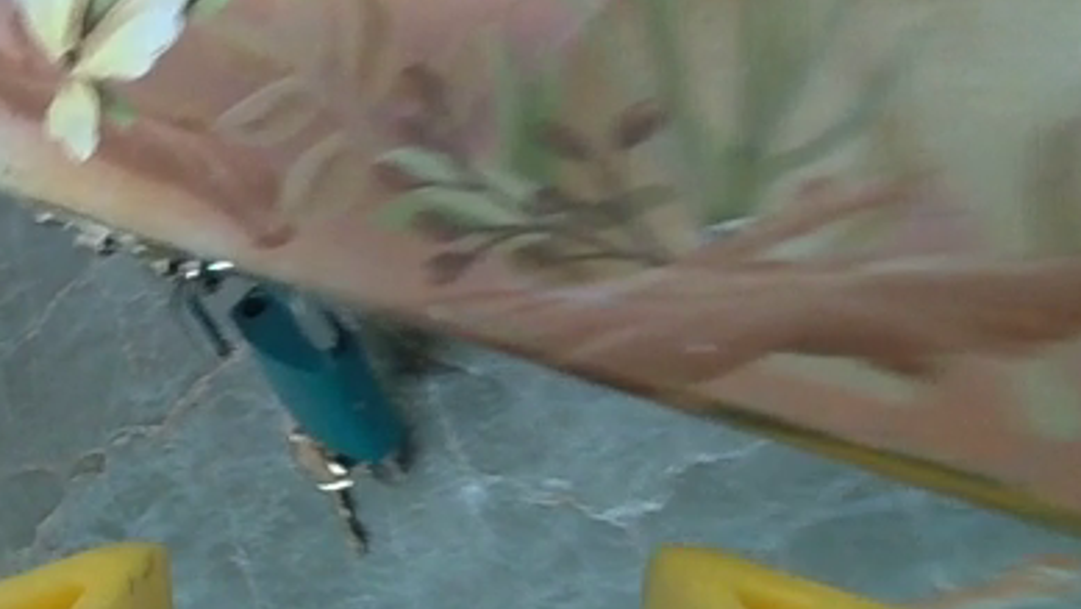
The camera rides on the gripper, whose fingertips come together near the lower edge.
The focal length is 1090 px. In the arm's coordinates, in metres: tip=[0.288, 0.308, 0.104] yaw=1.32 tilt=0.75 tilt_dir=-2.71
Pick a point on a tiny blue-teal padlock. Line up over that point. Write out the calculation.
Tiny blue-teal padlock: at (323, 379)
Spot straight below the gripper: (693, 468)
Error right in the image ≈ -0.044 m
Error up in the image ≈ 0.014 m
Image right, in the arm's axes = (cos(yaw), sin(yaw)) = (cos(1.32), sin(1.32)) = (0.248, 0.969)
Image up, in the arm's axes = (-sin(yaw), cos(yaw)) = (-0.969, 0.248)
Move = error right * image right + error up * image up = -0.044 * (0.248, 0.969) + 0.014 * (-0.969, 0.248) = (-0.024, -0.039) m
New position = tip + move = (0.288, 0.308) + (-0.024, -0.039) = (0.264, 0.269) m
Distance to move = sqrt((-0.024)^2 + (-0.039)^2) = 0.046 m
Already lined up (within 0.02 m)? 0.046 >= 0.02, so no
